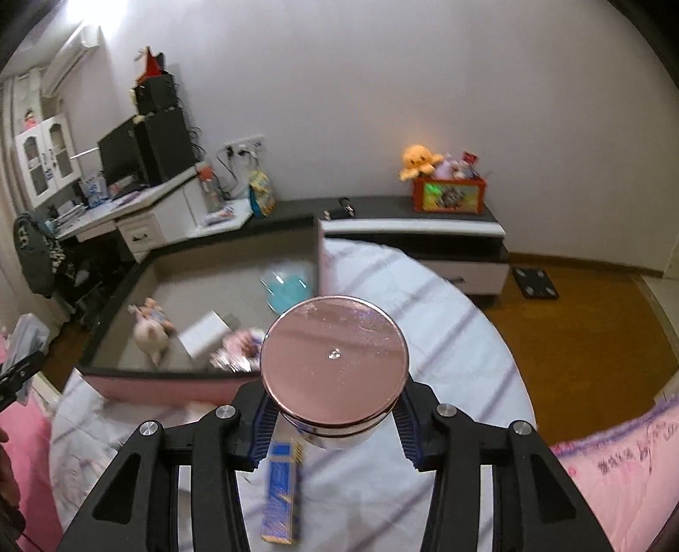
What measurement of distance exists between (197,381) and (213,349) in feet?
0.206

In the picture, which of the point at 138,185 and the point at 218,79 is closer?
the point at 218,79

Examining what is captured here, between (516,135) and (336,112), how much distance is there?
35.72 inches

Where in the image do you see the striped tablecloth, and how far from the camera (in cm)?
[448, 343], 22.8 cm

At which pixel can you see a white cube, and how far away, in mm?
(207, 337), 234 mm

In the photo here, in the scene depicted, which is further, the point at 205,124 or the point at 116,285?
the point at 116,285

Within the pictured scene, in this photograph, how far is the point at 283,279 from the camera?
326mm

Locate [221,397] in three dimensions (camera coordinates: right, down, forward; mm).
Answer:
(-94, 94, 181)

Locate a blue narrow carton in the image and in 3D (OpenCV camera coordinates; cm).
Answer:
(283, 492), at (-3.6, 14.0, 13.1)

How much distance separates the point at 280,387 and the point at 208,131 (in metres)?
1.571

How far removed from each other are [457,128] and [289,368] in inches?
53.67

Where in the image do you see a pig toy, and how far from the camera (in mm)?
[150,337], 228 mm

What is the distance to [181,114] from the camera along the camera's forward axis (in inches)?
41.37

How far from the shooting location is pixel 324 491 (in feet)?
0.455

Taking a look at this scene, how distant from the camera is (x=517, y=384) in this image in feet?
0.597

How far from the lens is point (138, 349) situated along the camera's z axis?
0.840ft

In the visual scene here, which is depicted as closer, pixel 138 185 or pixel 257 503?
pixel 257 503

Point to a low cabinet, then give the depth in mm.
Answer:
(426,230), 1017 mm

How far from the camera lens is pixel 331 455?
161mm

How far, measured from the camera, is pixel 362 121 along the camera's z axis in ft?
3.677

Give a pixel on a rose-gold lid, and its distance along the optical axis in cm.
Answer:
[333, 366], 7.5 cm

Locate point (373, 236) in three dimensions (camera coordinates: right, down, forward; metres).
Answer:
(0.136, -0.158, 1.072)

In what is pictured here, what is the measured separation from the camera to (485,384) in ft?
0.617
